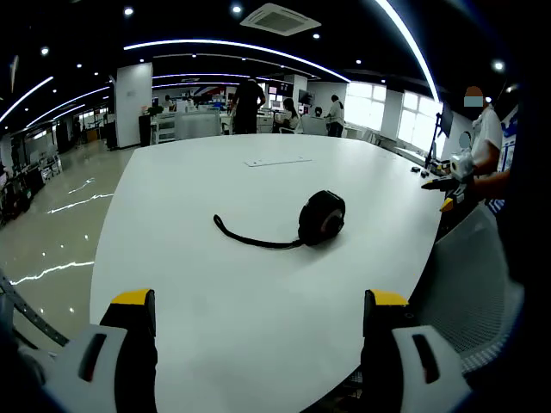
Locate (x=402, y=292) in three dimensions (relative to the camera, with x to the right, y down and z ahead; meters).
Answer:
(0.221, 0.135, 0.216)

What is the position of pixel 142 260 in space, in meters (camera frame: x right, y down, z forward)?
(-0.198, 0.079, 0.228)

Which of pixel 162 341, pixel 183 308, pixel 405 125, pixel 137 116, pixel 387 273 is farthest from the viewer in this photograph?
pixel 405 125

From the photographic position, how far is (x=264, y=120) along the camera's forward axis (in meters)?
3.498

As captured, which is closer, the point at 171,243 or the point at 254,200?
the point at 171,243

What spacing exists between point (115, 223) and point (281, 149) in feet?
2.563

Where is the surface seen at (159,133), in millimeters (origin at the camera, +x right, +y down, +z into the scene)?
(-1762, -1238, 2371)

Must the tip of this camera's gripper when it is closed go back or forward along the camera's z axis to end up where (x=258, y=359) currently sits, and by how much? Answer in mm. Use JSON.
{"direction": "forward", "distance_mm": 27}

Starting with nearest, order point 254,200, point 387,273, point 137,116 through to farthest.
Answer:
point 387,273 → point 254,200 → point 137,116

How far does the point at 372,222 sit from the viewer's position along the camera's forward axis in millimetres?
385

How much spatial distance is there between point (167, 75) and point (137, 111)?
73.40 inches

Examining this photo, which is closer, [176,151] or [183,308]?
[183,308]

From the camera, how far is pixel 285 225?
0.345 m

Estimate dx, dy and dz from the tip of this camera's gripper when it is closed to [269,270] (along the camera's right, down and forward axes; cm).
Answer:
(-0.3, 2.8, 13.6)

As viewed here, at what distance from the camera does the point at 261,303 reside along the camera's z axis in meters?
0.205

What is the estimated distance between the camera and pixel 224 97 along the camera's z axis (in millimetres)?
5237

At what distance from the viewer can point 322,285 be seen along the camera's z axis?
0.771ft

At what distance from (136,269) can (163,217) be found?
0.454 feet

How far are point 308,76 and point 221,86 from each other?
3543 mm

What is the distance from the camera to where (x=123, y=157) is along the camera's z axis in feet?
10.818

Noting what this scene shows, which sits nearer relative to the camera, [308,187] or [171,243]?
[171,243]

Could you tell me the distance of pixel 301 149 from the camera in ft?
3.005

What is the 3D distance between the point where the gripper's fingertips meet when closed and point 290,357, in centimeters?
10.6

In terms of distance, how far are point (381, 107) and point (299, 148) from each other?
6098mm

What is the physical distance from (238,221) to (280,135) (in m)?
1.069

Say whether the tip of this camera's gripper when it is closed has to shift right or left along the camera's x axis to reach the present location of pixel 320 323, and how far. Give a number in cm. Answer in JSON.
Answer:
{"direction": "right", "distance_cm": 6.0}

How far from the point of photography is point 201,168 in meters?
0.568
